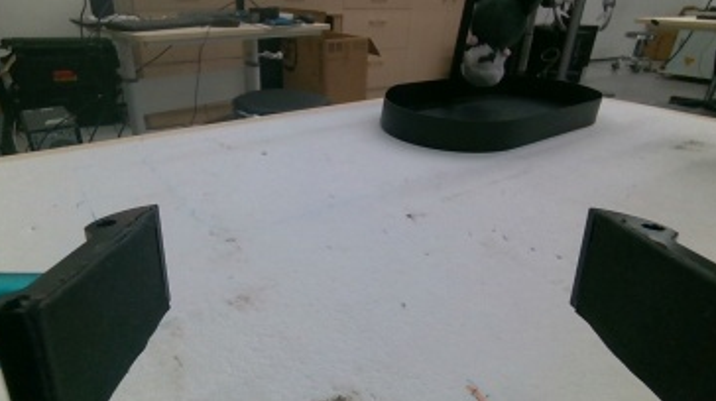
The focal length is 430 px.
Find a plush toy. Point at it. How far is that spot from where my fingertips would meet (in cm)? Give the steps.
Where the fingertips would meet: at (365, 224), depth ≈ 11.2 cm
Plush toy: at (508, 4), depth ≈ 44.6 cm
Ahead = object depth - fingertip depth = 44.6 - 11.2 = 33.4 cm
Right of the fingertips ≈ 18.3 cm
Down from the fingertips ≈ -21.2 cm
Straight-line distance = √(ahead² + right² + down²) = √(33.4² + 18.3² + (-21.2)²) = 43.6 cm
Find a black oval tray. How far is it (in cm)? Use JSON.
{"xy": [484, 126], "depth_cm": 37.5}
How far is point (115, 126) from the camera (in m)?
2.160
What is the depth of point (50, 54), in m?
2.091
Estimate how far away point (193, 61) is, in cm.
178.7
